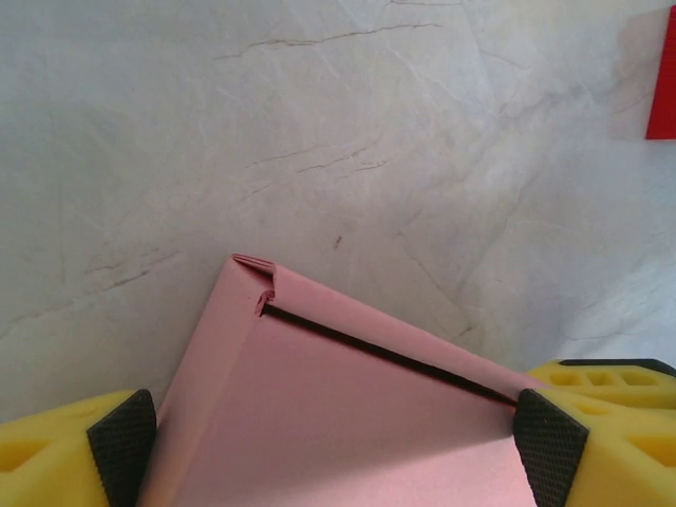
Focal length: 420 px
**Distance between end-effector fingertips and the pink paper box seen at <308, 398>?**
0.7 inches.

